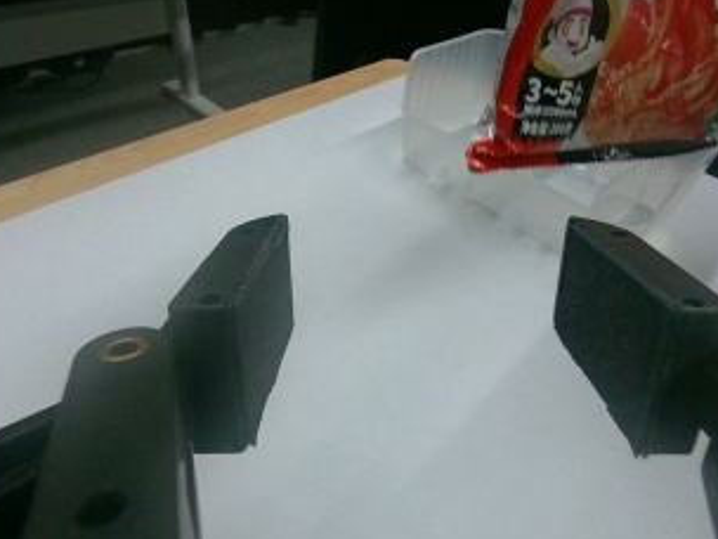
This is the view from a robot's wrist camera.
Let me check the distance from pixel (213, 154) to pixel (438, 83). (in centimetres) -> 21.1cm
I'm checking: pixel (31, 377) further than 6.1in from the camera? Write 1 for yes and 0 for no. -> 1
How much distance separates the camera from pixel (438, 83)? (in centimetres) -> 46.5cm
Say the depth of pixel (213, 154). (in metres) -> 0.456m
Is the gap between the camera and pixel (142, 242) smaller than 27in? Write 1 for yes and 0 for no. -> 1
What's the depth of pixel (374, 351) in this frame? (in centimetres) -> 31.1cm
